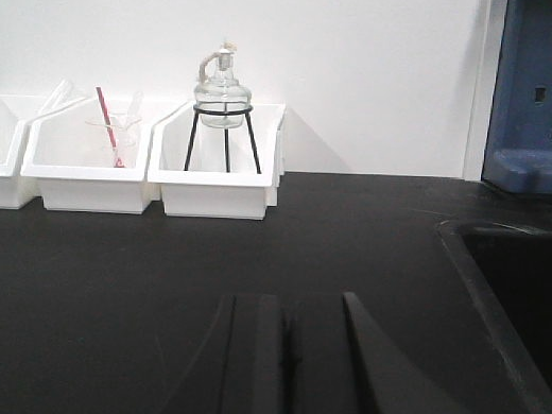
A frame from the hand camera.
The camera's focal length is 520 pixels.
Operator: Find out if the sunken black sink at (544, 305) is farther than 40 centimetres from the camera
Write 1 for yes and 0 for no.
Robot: 1
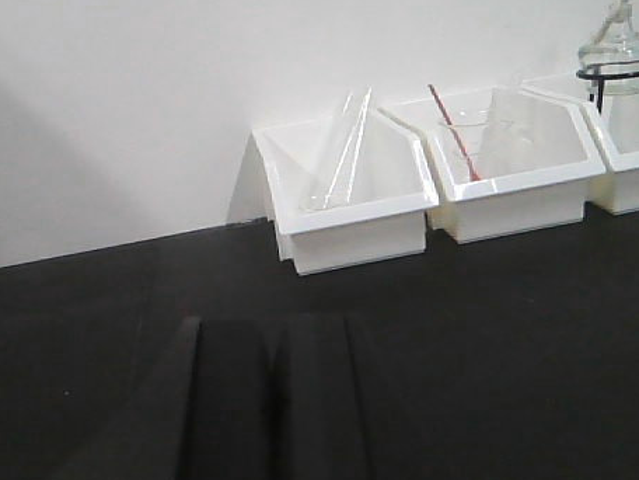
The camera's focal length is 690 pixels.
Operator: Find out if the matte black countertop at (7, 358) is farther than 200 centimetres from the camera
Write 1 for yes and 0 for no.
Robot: 0
